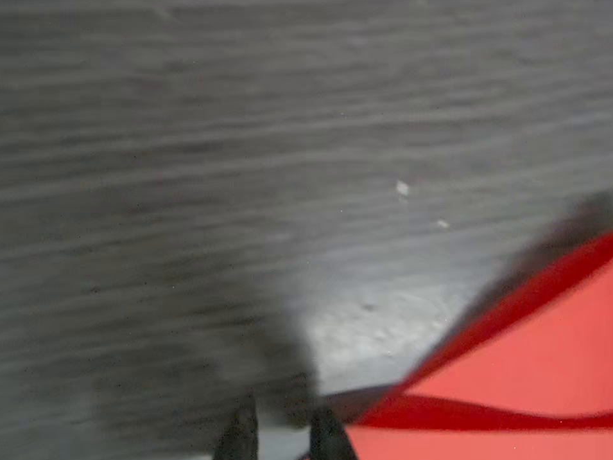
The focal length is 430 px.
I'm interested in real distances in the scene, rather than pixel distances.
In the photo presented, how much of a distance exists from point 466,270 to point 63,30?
96 millimetres

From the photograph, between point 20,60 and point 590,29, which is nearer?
point 20,60

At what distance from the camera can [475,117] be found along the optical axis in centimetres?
9.2

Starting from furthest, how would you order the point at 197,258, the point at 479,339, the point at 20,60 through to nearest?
the point at 479,339, the point at 197,258, the point at 20,60

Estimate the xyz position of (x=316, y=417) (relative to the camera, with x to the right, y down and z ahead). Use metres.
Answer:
(0.002, 0.035, 0.092)

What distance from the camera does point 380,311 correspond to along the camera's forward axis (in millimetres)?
103

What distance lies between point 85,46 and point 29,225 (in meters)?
0.033

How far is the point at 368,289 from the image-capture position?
101 millimetres

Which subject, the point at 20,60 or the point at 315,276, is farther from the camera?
the point at 315,276

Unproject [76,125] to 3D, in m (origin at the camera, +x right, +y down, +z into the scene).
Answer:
(-0.041, -0.018, 0.073)

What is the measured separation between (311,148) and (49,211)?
51 mm

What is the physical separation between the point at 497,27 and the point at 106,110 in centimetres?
7.8

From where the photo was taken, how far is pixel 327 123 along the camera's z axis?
0.085 meters

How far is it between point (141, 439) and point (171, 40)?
8.1 centimetres

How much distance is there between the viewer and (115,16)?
69 mm

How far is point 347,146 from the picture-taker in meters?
0.088

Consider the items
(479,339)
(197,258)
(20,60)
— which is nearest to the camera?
(20,60)

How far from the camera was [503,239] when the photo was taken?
4.11 inches

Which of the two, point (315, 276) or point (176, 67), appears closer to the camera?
point (176, 67)

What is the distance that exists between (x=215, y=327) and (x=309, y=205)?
32 millimetres

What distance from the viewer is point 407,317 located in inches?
4.16

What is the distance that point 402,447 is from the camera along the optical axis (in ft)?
0.369

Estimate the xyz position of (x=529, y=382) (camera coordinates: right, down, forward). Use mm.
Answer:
(55, 35, 114)
